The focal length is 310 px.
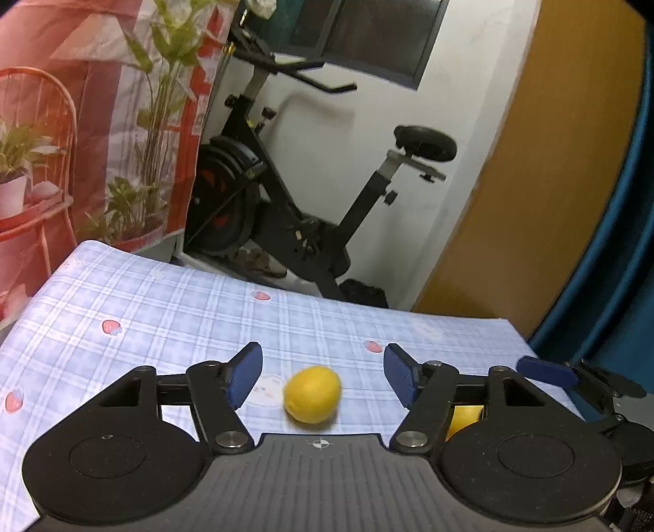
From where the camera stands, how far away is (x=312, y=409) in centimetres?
23.7

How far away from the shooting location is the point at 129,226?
0.751m

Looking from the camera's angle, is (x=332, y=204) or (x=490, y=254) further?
(x=332, y=204)

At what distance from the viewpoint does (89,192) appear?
558 millimetres

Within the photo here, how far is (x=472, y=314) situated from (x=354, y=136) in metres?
0.783

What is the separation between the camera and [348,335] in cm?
38.0

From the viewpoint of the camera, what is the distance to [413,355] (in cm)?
38.2

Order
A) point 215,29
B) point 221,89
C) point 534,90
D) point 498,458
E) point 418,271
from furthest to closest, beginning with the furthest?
1. point 418,271
2. point 221,89
3. point 215,29
4. point 534,90
5. point 498,458

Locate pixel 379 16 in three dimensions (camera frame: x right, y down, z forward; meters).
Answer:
(0.213, -1.026, 0.864)

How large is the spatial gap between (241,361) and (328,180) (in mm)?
1107

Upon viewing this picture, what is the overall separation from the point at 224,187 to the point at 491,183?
841 mm

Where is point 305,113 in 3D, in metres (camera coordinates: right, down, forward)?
(-0.077, -0.626, 1.055)

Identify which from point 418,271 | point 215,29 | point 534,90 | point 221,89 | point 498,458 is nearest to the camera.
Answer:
point 498,458

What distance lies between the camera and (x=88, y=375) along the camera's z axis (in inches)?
7.87

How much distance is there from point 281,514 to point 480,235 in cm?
60.3

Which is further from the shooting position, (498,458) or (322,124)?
(322,124)

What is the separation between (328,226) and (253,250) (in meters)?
0.369

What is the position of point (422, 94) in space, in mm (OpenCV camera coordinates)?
(358, -667, 934)

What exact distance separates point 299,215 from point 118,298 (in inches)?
27.18

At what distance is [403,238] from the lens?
1176 mm

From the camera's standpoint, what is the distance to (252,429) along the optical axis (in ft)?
0.764

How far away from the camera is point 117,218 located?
690mm

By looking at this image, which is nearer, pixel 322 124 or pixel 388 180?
pixel 388 180
